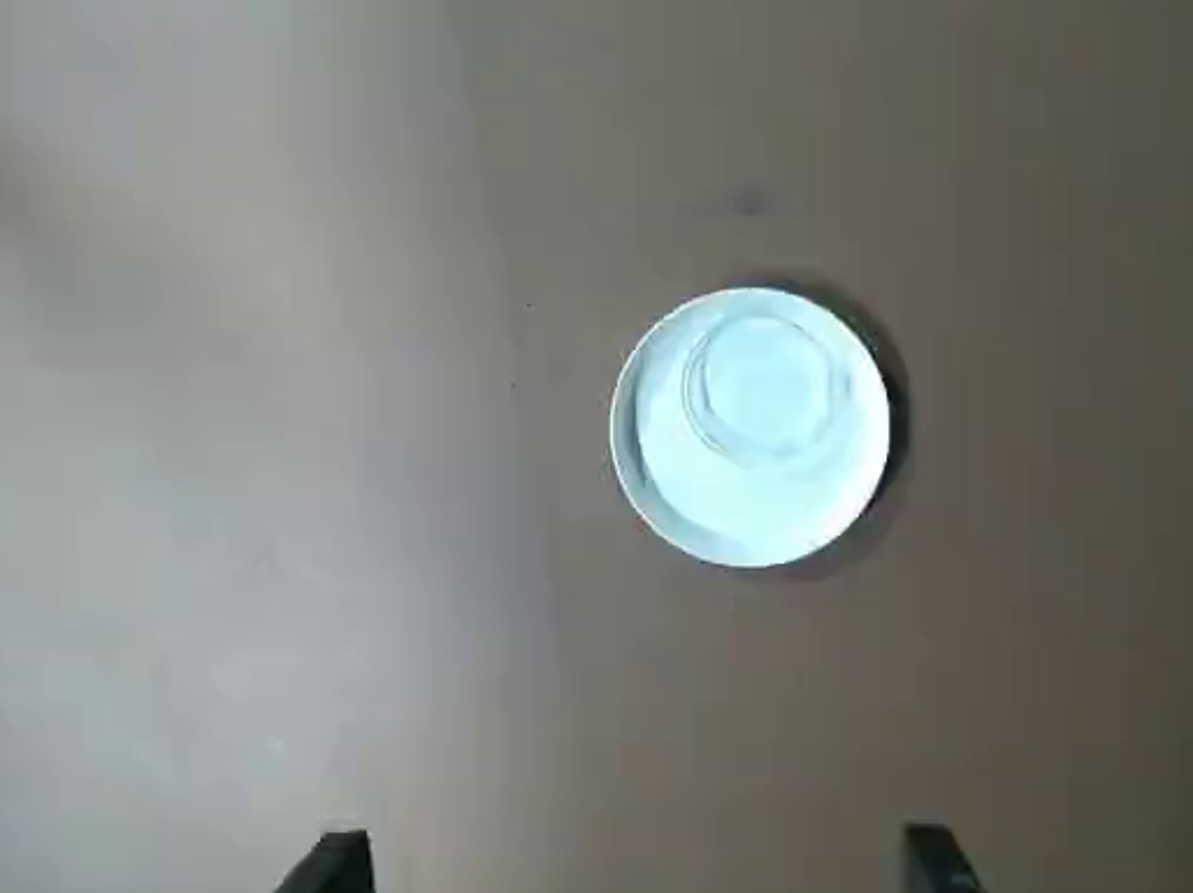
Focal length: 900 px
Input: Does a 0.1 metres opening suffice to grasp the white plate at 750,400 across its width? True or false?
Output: false
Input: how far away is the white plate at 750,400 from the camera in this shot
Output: ~60.4 centimetres
